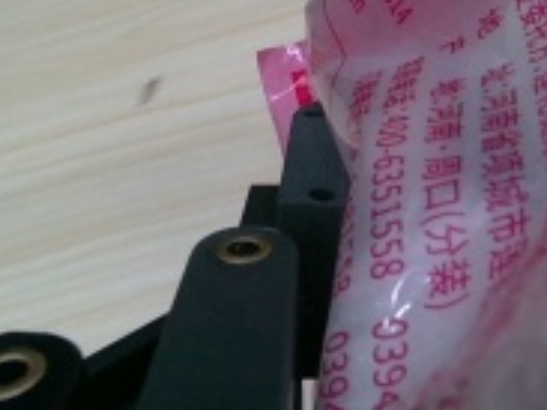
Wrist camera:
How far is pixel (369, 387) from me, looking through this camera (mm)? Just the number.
78
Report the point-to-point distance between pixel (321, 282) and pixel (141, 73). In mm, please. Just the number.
208
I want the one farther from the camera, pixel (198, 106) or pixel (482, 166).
pixel (198, 106)
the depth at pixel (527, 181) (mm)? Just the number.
79
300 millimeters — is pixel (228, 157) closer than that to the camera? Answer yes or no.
yes
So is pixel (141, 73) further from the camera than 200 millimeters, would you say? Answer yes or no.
yes
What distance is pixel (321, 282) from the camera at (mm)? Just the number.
92
